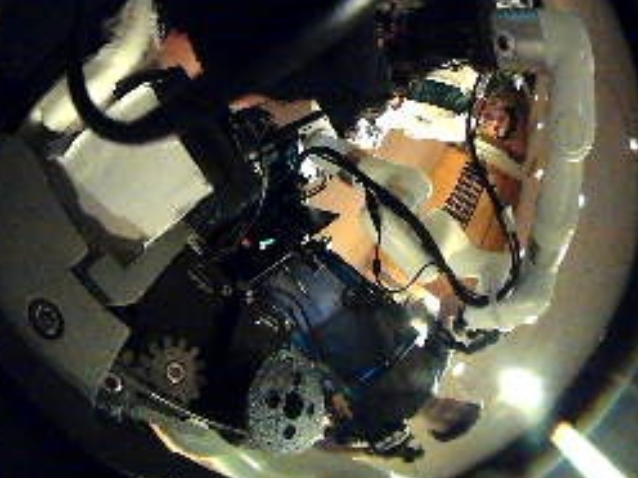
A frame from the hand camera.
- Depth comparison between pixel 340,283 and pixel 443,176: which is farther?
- Pixel 443,176
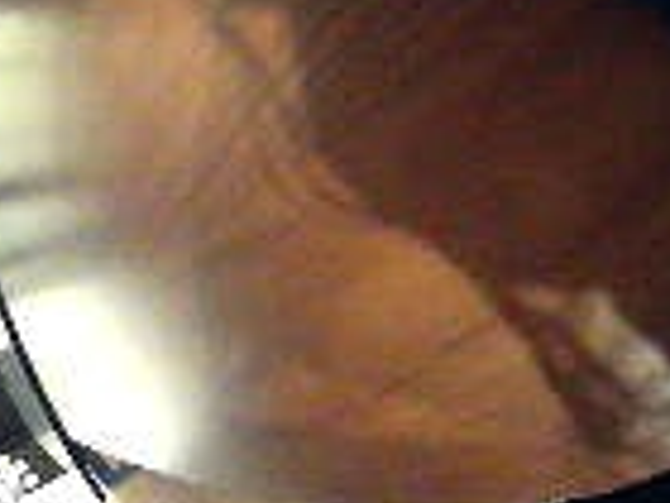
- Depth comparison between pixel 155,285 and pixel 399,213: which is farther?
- Pixel 155,285
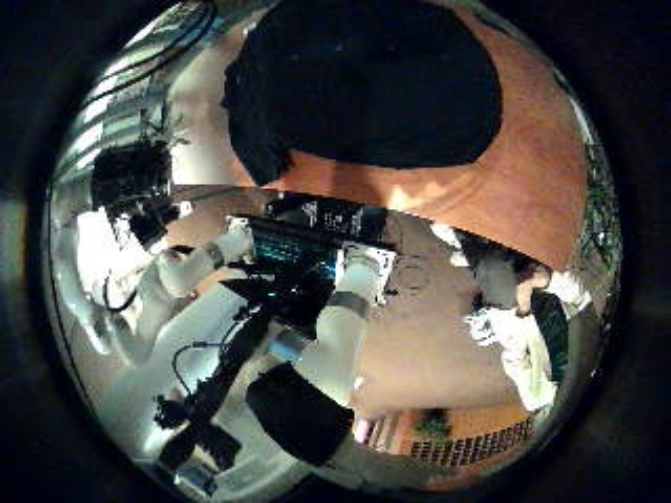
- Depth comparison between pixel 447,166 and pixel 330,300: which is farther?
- Pixel 330,300
